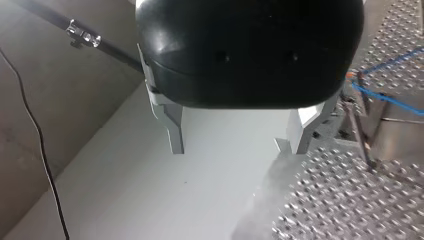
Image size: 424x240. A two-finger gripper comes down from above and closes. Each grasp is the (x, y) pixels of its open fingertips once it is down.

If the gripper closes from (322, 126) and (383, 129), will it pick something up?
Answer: No

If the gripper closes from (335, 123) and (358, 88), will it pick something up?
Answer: Yes

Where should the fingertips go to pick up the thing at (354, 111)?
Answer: [[326, 108], [386, 105]]

